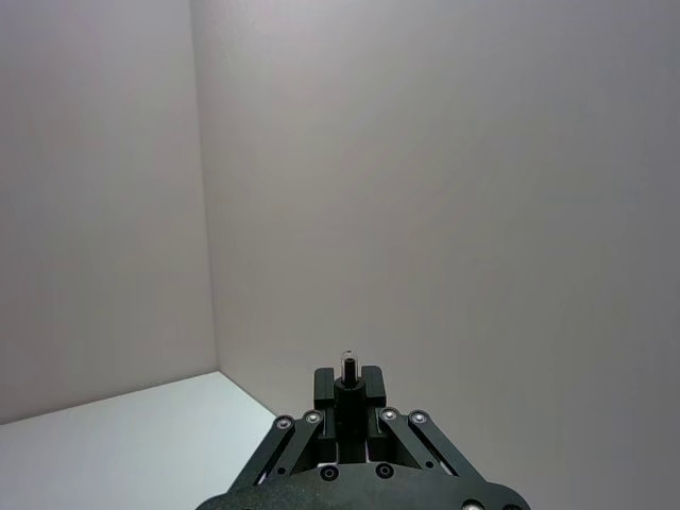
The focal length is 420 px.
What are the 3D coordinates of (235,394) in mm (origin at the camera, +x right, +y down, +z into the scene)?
(-199, 270, 808)

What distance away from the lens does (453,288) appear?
385 mm

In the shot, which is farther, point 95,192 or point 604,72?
point 95,192

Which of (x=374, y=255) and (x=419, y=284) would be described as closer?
(x=419, y=284)

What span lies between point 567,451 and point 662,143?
0.225 metres

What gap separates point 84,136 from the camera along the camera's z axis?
0.763 metres

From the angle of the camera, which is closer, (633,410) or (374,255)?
(633,410)

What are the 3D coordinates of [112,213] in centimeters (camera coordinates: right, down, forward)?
(-43.5, -8.2, 80.1)

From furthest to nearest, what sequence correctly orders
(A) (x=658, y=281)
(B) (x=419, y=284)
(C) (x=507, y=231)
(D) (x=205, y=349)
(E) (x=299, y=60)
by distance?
1. (D) (x=205, y=349)
2. (E) (x=299, y=60)
3. (B) (x=419, y=284)
4. (C) (x=507, y=231)
5. (A) (x=658, y=281)

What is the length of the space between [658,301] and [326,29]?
441 mm

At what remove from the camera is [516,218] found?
0.328 metres

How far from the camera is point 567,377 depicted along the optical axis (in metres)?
0.307

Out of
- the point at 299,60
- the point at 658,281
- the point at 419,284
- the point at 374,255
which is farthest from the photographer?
the point at 299,60

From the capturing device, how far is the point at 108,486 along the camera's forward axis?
552mm

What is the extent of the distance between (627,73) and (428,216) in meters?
0.186

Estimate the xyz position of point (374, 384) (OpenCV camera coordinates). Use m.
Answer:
(0.013, 0.045, 0.146)

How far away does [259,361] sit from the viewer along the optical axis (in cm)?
75.7

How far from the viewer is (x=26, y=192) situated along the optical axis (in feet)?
2.362

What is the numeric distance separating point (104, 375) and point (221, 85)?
604 millimetres

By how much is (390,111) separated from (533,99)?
0.155m

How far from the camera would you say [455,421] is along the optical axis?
0.400 metres

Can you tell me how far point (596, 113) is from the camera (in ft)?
0.900

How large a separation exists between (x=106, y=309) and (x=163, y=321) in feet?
0.361
